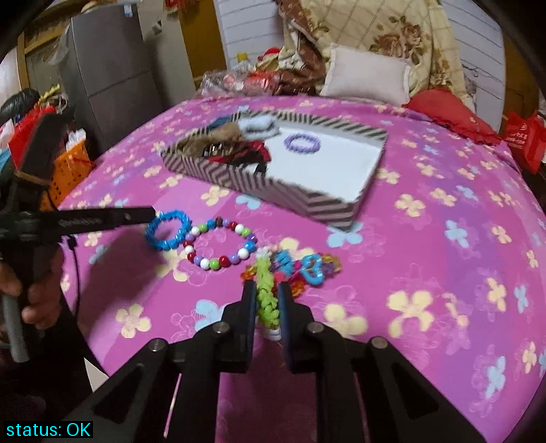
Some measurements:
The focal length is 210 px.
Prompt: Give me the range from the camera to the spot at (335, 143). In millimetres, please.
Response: I'd say 321 mm.

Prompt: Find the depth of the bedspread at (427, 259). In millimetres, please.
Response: It's about 152 mm away.

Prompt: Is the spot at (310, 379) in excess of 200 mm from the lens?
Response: No.

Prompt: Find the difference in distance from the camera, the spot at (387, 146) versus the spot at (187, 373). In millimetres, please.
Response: The spot at (387, 146) is 262 mm farther back.

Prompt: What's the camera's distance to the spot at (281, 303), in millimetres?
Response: Depth: 95 mm.

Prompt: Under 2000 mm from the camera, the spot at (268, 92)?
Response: Yes.

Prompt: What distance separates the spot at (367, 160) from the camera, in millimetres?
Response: About 275 mm from the camera.

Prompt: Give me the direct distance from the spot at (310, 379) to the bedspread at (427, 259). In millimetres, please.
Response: That's roughly 150 mm.

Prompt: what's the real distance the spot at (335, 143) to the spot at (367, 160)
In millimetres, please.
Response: Somewhere around 72 mm.

